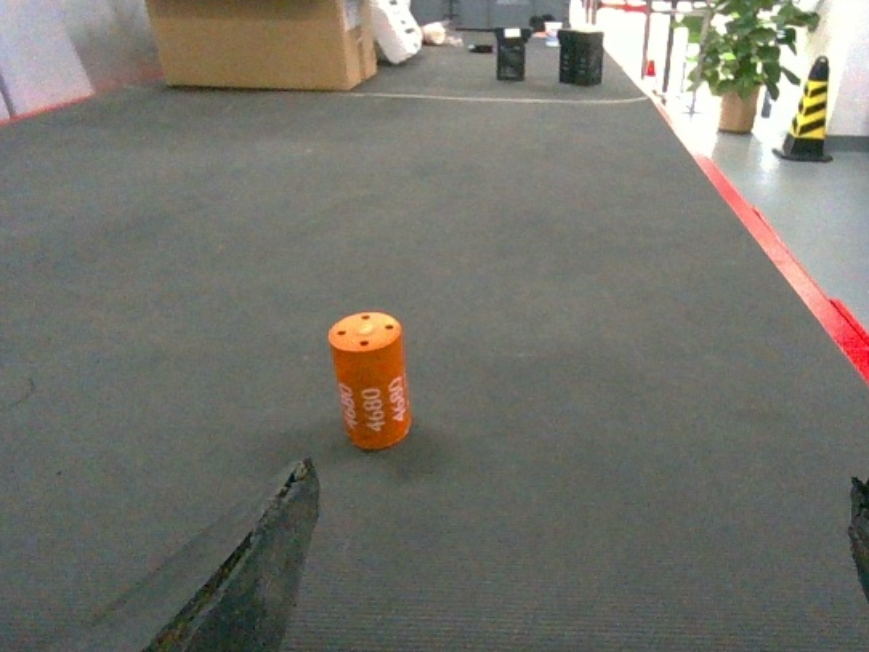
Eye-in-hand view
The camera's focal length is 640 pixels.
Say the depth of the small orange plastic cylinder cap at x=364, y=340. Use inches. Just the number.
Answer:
15.3
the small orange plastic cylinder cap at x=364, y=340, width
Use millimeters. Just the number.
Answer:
41
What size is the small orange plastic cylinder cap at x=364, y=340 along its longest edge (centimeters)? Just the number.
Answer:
8.9
